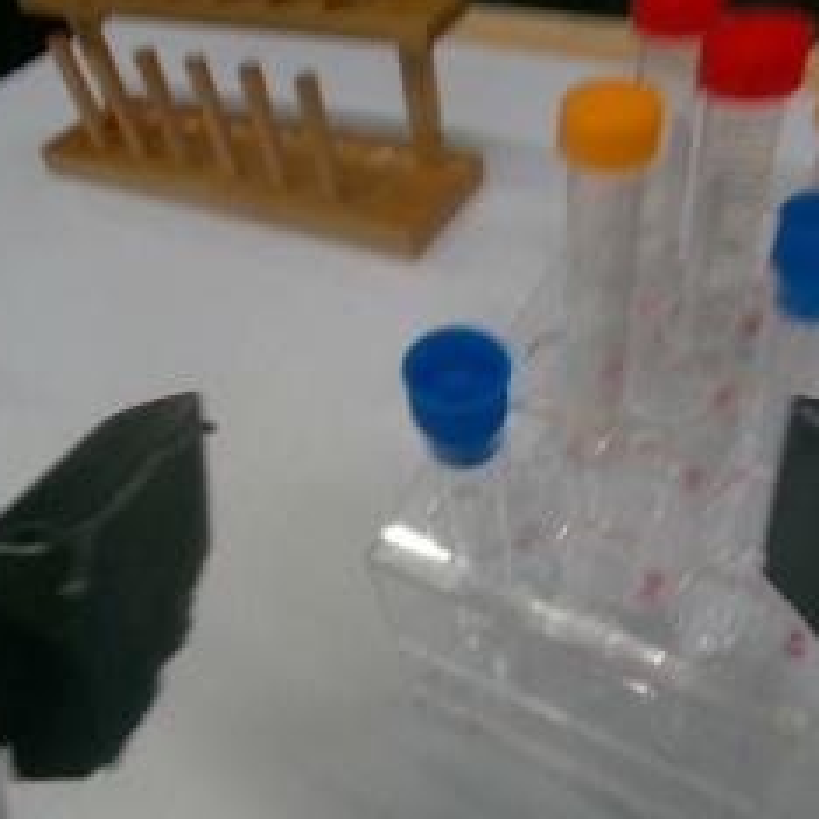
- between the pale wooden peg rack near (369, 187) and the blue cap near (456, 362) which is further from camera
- the pale wooden peg rack
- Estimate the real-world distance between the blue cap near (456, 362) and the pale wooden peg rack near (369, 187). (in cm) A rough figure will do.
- 24 cm
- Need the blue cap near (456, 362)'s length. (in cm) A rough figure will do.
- 2 cm
